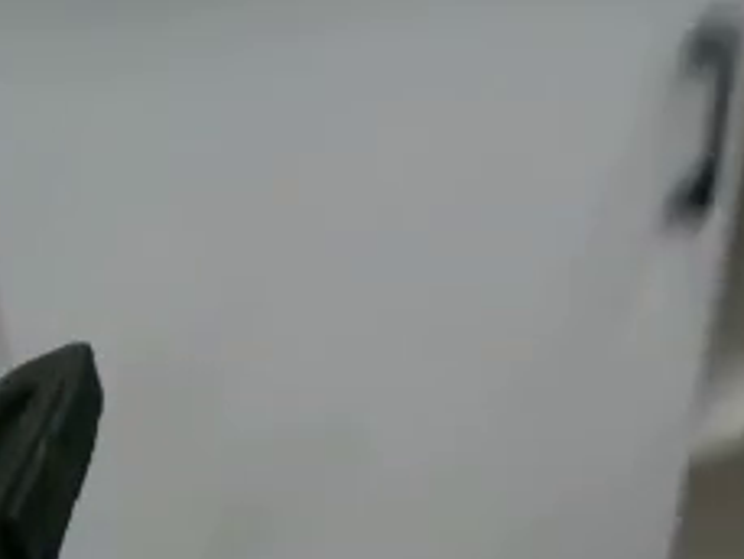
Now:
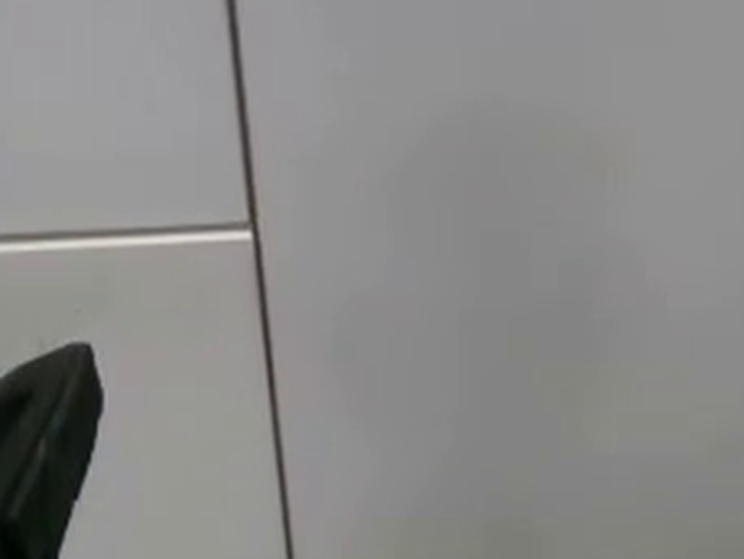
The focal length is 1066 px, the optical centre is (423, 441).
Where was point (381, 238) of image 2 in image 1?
[114, 412]
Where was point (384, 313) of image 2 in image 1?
[125, 472]
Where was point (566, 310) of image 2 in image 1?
[266, 444]
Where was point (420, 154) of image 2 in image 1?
[135, 343]
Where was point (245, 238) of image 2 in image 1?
out of view
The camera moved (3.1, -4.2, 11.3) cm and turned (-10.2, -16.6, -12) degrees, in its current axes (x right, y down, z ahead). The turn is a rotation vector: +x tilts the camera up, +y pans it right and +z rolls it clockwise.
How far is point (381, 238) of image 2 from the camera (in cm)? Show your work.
Same point in image 1: (114, 412)
Lens distortion: small
With the camera's turn undone = (114, 412) rotated by (10.2, 16.6, 12) degrees = (458, 193)
Parallax in x = 458 − 381 = 77 px
Pixels from centre = 458 − 423 = 35 px
Depth = (focal length × move right − pixels from centre × move ahead) / parallax = (1066 × 3.1 − 35 × 11.3) / 77 = (3304.6 − 395.5) / 77 = 2909.1 / 77 = 37.8 cm
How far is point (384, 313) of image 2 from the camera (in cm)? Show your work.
Same point in image 1: (125, 472)
Lens distortion: small
With the camera's turn undone = (125, 472) rotated by (10.2, 16.6, 12) degrees = (458, 254)
Parallax in x = 458 − 384 = 74 px
Pixels from centre = 458 − 423 = 35 px
Depth = (focal length × move right − pixels from centre × move ahead) / parallax = (1066 × 3.1 − 35 × 11.3) / 74 = (3304.6 − 395.5) / 74 = 2909.1 / 74 = 39.3 cm
